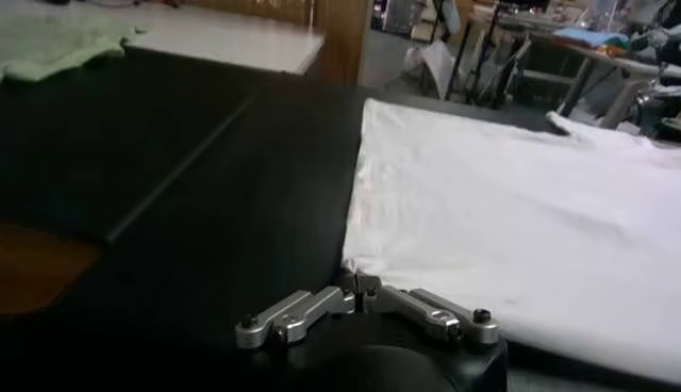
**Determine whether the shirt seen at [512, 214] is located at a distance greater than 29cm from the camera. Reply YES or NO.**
YES

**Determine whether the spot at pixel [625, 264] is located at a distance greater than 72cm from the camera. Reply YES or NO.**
NO

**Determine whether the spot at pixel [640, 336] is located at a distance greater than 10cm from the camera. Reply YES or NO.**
YES

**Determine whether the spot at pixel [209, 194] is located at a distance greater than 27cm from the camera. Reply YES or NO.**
YES

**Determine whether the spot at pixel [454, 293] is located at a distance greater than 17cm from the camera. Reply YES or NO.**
YES

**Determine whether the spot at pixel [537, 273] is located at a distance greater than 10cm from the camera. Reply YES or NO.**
YES

